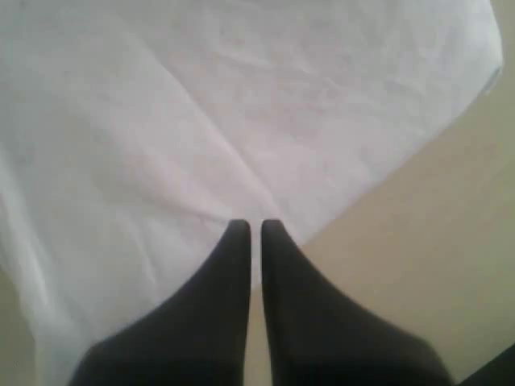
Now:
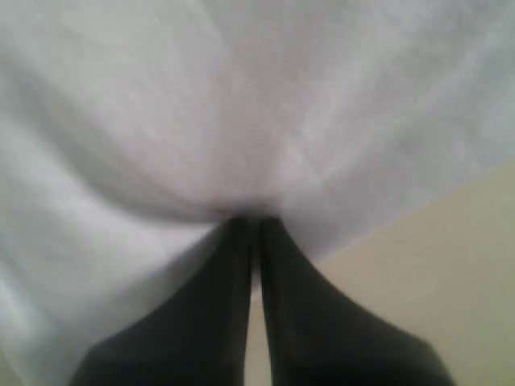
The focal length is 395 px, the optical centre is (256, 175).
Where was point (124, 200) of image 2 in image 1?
[124, 221]
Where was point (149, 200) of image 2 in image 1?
[141, 220]
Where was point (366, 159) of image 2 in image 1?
[285, 187]
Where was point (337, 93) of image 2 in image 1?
[261, 146]
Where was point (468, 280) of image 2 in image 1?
[368, 272]
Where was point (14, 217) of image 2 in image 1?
[50, 235]
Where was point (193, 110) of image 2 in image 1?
[170, 160]
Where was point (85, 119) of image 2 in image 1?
[100, 168]
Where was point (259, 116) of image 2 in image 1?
[212, 162]
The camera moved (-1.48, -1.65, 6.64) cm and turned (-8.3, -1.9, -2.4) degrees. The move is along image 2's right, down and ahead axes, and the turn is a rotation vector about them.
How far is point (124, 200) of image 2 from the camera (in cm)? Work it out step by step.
Same point in image 1: (124, 221)
Lens distortion: small
With the camera's turn undone = (124, 221) rotated by (8.3, 1.9, 2.4) degrees = (138, 158)
Shift in y = 158 - 200 = -42 px
Pixels from centre = 158 - 175 = -17 px
Depth = (focal length · move down - pixels from centre · move ahead) / shift = (395 · (-1.65) - (-17) · 6.64) / (-42) = (-651.75 - (-112.88)) / (-42) = -538.87 / (-42) = 12.8 cm
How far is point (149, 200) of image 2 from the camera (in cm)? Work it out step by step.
Same point in image 1: (141, 220)
Lens distortion: small
With the camera's turn undone = (141, 220) rotated by (8.3, 1.9, 2.4) degrees = (155, 158)
Shift in y = 158 - 200 = -42 px
Pixels from centre = 158 - 175 = -17 px
Depth = (focal length · move down - pixels from centre · move ahead) / shift = (395 · (-1.65) - (-17) · 6.64) / (-42) = (-651.75 - (-112.88)) / (-42) = -538.87 / (-42) = 12.8 cm
